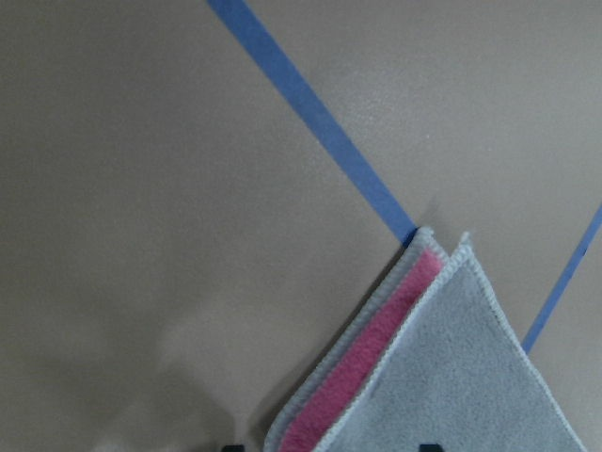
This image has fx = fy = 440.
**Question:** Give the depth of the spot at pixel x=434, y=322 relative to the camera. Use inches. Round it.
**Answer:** Around 7 in.

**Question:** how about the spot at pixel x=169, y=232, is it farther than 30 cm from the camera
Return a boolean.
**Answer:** False

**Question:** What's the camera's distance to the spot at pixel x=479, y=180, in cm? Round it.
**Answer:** Looks like 20 cm.

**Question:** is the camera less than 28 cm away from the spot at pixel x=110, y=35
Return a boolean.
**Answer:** True

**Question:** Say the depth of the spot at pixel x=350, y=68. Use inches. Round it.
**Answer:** The camera is 6 in from the spot at pixel x=350, y=68.

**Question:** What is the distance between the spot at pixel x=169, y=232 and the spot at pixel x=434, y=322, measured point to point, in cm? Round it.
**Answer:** About 12 cm apart.

